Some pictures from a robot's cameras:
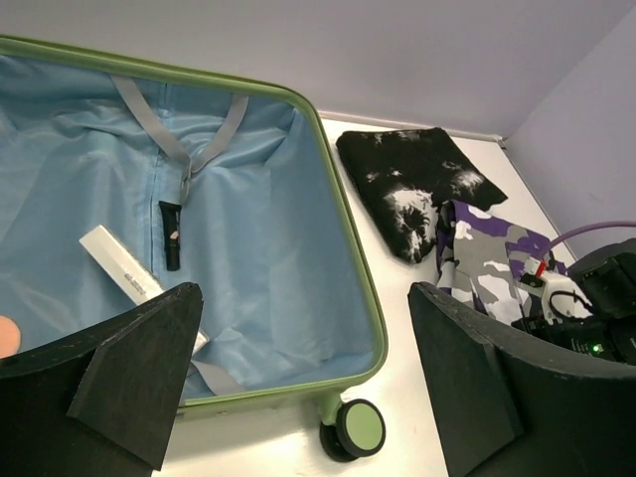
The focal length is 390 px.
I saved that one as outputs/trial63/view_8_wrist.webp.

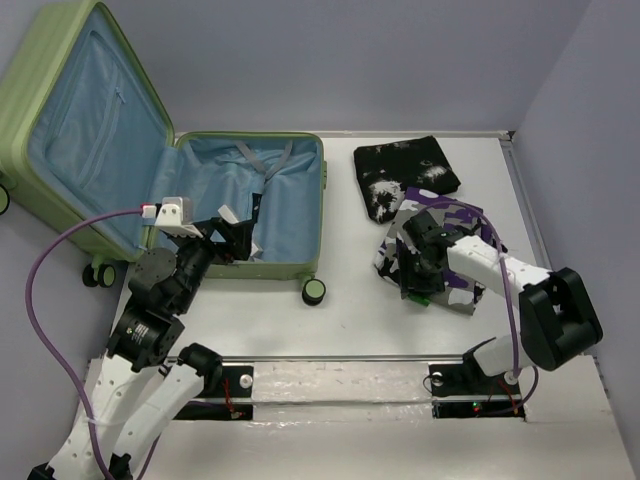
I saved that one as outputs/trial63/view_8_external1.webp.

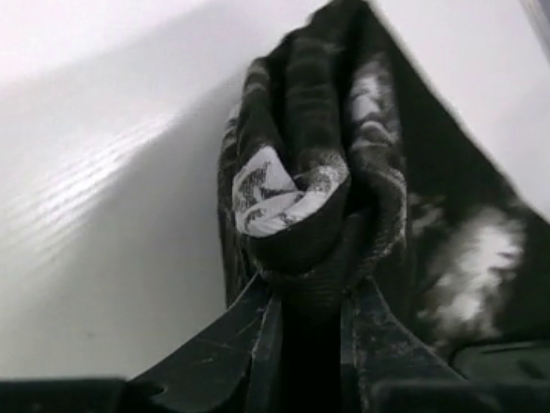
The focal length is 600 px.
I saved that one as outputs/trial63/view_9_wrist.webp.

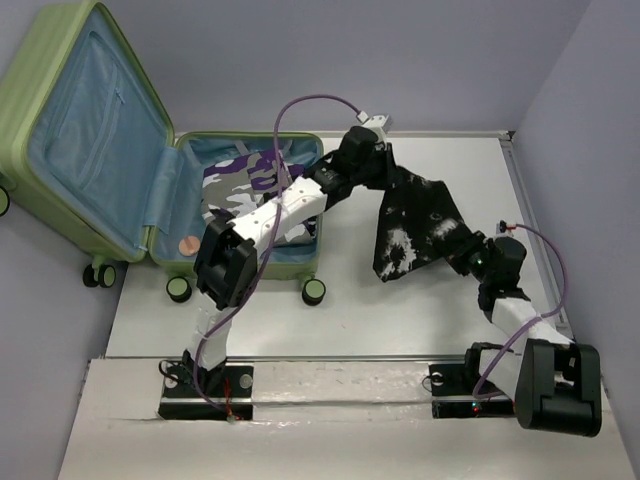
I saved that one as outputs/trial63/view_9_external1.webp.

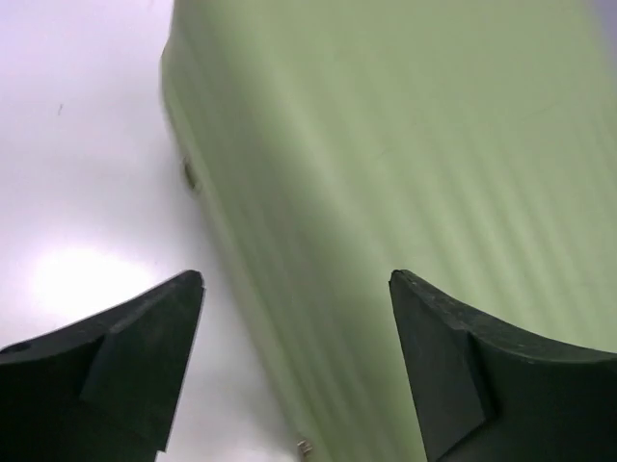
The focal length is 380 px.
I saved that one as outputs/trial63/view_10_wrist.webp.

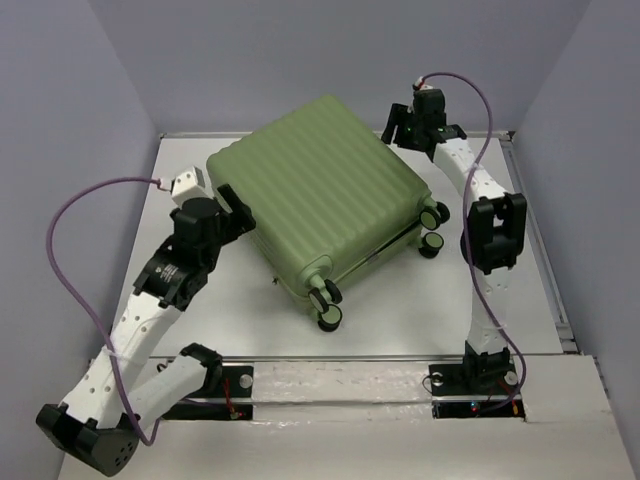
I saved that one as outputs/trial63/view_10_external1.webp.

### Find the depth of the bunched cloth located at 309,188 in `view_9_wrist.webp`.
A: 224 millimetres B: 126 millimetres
B

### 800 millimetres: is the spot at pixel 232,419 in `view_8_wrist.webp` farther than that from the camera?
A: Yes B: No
B

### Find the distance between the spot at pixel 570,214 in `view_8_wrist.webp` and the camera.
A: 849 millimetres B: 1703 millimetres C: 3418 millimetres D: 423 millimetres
A

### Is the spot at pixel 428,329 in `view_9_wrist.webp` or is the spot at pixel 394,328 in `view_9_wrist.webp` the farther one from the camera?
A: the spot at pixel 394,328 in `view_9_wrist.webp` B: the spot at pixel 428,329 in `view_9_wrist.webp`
B

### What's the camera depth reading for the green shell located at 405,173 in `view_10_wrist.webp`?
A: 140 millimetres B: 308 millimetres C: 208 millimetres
C

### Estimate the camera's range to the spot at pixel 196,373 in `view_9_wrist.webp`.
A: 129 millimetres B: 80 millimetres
B

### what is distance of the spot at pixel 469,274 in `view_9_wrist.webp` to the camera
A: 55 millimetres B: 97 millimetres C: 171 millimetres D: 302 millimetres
D

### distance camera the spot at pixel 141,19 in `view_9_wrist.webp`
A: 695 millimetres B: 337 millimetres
B

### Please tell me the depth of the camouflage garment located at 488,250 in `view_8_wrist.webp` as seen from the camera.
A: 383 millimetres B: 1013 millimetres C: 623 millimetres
C

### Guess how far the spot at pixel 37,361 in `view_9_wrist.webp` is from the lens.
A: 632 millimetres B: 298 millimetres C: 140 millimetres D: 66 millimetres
B

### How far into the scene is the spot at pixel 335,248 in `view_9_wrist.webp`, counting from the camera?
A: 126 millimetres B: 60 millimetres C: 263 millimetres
A

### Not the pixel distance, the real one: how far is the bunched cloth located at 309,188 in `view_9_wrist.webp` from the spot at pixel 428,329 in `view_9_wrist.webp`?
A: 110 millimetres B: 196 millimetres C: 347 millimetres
B

